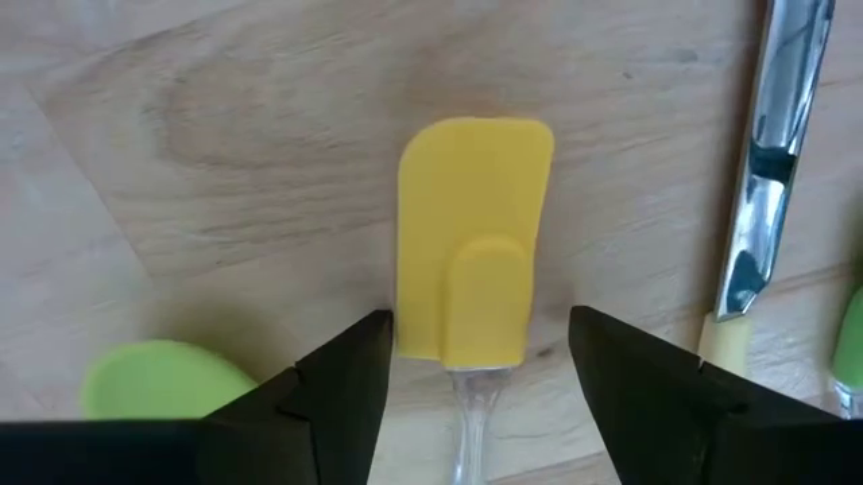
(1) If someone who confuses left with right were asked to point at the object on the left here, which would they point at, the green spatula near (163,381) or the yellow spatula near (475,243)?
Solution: the yellow spatula
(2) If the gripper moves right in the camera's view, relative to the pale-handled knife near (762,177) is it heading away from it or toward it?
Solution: toward it
